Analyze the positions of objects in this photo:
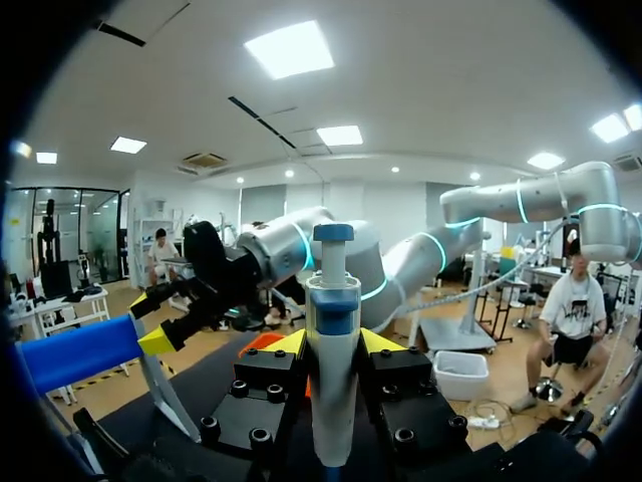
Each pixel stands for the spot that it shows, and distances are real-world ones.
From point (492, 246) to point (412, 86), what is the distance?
4808mm

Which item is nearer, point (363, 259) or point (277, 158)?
point (363, 259)

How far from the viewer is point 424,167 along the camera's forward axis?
3.770 metres

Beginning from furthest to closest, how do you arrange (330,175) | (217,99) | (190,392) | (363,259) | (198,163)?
(330,175) → (198,163) → (217,99) → (190,392) → (363,259)

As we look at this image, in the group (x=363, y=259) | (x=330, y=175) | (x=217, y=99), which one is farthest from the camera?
(x=330, y=175)

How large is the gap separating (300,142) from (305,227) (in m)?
3.277

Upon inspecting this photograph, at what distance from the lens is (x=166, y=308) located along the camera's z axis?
8.188 ft

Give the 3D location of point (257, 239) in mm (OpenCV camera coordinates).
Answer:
(-102, -16, 285)

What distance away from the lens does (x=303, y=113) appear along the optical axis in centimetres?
222.6

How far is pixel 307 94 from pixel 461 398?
3072mm

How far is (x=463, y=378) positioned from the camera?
3.331 feet

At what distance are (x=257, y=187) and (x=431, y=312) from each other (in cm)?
555.2

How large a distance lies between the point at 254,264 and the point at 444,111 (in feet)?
8.928

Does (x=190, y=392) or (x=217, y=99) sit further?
(x=217, y=99)

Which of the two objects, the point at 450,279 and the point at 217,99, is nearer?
the point at 217,99

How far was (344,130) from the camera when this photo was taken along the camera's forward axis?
261.0 cm

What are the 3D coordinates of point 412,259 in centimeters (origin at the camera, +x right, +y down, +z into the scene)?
(15.0, 1.6, 36.9)

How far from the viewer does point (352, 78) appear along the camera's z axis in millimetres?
1526

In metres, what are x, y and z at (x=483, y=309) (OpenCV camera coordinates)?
(2.078, 0.803, 2.284)

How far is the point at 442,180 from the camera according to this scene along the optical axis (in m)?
4.477

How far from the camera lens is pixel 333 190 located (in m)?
5.233

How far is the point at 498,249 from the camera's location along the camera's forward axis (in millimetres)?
4325

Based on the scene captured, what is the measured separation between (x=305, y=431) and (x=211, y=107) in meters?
2.818
